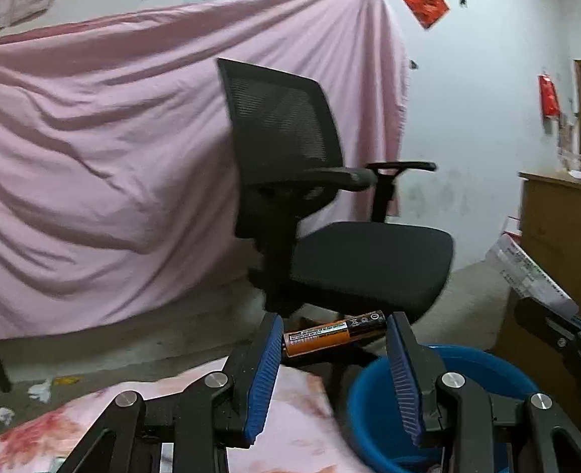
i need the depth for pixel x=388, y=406 around 403 millimetres
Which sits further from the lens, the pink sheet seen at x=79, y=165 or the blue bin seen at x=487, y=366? the pink sheet
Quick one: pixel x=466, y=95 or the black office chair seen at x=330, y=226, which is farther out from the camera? pixel x=466, y=95
